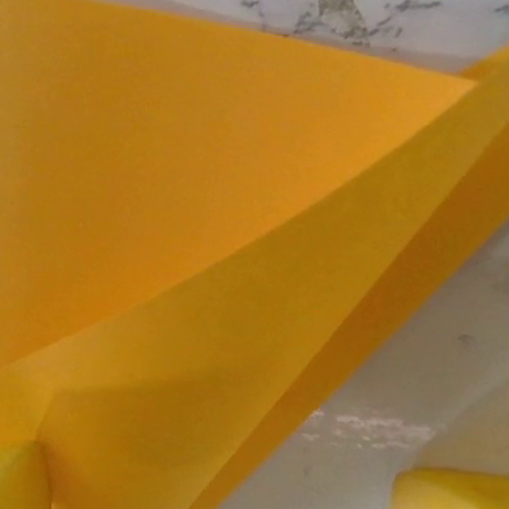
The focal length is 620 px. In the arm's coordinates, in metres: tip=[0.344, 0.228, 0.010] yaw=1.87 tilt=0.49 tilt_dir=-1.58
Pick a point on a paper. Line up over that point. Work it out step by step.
Paper: at (139, 203)
Where the gripper would land: (246, 463)
Gap right in the picture ≈ -0.018 m
Gap up in the picture ≈ 0.041 m
Picture right, in the arm's axes = (cos(yaw), sin(yaw)) = (cos(1.87), sin(1.87)) = (-0.295, 0.956)
Picture up, in the arm's axes = (-sin(yaw), cos(yaw)) = (-0.956, -0.295)
Move = gap right × picture right + gap up × picture up = -0.018 × (-0.295, 0.956) + 0.041 × (-0.956, -0.295) = (-0.034, -0.029) m
Goal = tip + move = (0.344, 0.228) + (-0.034, -0.029) = (0.310, 0.199) m
Length of the move = √((-0.034)² + (-0.029)²) = 0.045 m
Lined up already (within 0.02 m)? 0.045 ≥ 0.02, so no
